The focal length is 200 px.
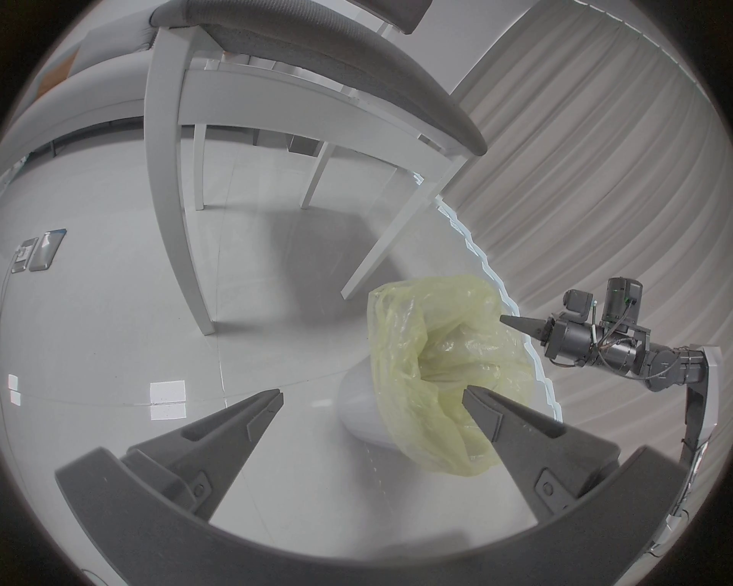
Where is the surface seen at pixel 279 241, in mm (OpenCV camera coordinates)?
(-247, -152, 516)

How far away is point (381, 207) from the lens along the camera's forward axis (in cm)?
93.2

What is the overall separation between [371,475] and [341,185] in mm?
1052

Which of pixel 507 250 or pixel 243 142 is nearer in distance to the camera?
pixel 243 142

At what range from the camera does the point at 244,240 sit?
457mm

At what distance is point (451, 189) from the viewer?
1423 millimetres

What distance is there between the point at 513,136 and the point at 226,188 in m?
1.761

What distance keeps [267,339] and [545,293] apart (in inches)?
58.16

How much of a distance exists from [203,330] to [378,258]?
368mm

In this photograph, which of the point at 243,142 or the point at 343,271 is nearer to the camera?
the point at 343,271

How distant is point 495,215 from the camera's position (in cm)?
119.6

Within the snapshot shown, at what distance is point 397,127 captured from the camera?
0.538 feet

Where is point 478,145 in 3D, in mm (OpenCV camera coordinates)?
(146, -198, 199)

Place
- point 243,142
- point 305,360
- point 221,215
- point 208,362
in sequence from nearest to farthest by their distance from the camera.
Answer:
point 208,362 < point 305,360 < point 221,215 < point 243,142

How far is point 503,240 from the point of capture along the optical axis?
120.1 cm

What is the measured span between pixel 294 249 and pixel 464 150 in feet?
1.527

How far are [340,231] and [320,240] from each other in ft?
0.352

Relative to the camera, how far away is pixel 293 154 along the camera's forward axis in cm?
82.0

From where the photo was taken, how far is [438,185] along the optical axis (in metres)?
0.279

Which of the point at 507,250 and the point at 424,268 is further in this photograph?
the point at 507,250

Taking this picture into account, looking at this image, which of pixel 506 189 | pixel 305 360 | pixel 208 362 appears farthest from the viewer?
pixel 506 189

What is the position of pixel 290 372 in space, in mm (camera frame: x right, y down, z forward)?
(-153, 153, 361)

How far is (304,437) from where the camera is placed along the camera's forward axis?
307 mm
